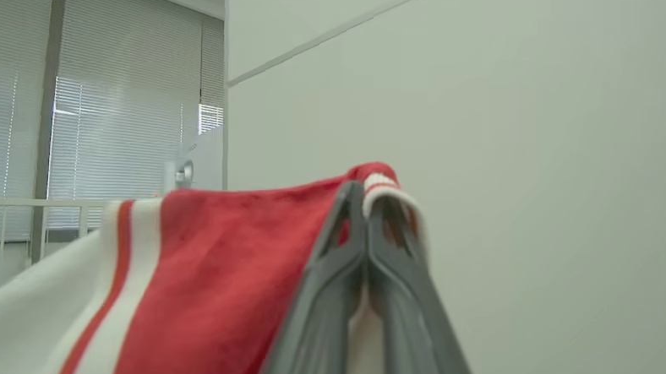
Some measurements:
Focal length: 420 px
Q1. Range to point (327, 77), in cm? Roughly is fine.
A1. ~80 centimetres

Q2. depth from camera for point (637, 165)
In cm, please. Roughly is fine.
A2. ~47 centimetres

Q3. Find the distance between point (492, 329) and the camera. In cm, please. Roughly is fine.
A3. ~58 centimetres

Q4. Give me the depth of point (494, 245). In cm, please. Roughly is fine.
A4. ~59 centimetres

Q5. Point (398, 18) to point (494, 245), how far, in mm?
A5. ~440 millimetres

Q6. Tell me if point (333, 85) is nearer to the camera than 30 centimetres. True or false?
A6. false

